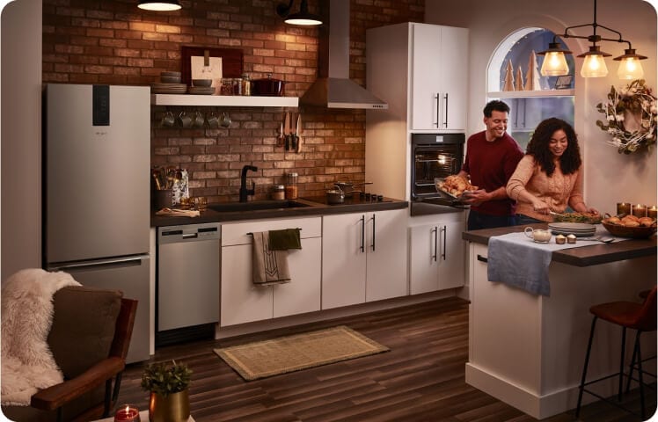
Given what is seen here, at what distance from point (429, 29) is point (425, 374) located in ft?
10.1

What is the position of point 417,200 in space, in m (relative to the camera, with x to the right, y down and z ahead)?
(0.78, -0.10, 6.34)

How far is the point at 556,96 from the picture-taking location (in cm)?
573

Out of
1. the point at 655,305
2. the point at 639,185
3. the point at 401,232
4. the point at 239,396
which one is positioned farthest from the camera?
the point at 401,232

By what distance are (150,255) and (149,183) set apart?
1.66 ft

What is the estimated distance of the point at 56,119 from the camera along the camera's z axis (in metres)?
4.47

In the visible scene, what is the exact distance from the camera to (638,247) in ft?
13.5

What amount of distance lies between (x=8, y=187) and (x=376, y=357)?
2.68 metres

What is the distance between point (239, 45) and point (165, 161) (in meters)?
1.16

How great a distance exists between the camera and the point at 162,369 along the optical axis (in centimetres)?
274

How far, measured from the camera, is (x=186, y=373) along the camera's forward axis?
9.01ft

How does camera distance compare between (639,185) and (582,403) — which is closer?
(582,403)

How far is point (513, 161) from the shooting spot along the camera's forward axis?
5.94 meters

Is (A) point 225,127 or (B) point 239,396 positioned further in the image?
(A) point 225,127

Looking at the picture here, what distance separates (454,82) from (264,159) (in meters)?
1.85

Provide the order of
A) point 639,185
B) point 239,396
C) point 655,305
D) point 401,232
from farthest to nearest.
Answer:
point 401,232 > point 639,185 > point 239,396 > point 655,305

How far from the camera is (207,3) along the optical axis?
5746mm

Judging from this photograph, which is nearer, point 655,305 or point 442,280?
point 655,305

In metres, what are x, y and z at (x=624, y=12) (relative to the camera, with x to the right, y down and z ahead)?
(2.13, -1.43, 5.16)

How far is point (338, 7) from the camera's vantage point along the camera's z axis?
6.17 m

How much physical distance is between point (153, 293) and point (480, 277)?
2268 mm

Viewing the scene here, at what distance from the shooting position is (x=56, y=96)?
4.45 metres

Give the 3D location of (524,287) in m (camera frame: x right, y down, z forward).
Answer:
(1.10, 0.43, 4.04)
